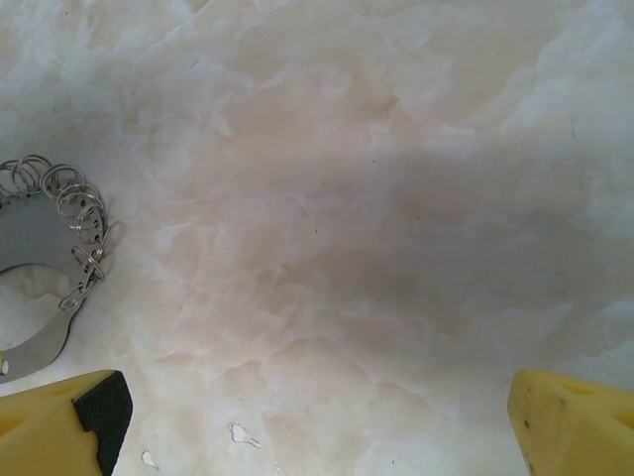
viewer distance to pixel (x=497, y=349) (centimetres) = 13.5
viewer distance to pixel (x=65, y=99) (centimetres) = 26.3
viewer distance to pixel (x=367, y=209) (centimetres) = 16.4
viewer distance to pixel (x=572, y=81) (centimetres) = 14.3
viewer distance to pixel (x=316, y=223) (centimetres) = 17.2
